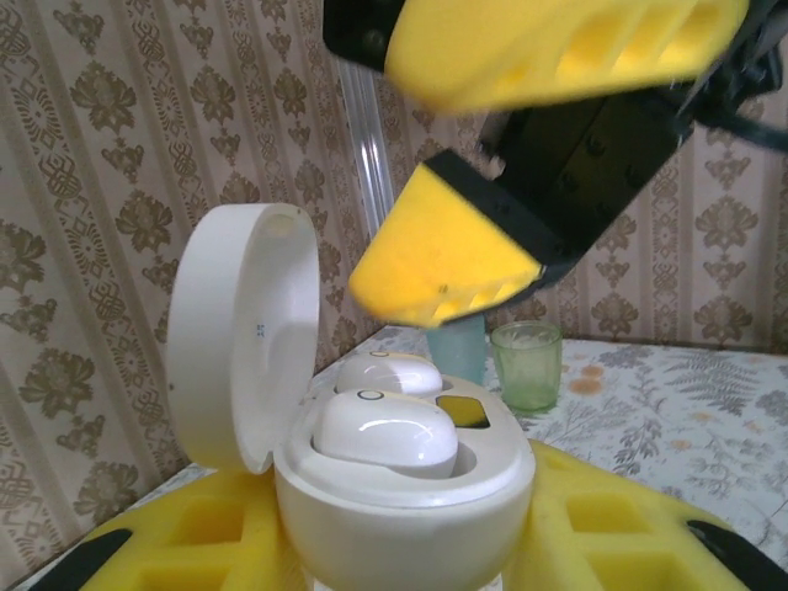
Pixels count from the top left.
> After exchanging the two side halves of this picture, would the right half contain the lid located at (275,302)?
Yes
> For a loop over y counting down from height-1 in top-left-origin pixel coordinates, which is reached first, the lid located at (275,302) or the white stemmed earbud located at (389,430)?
The white stemmed earbud
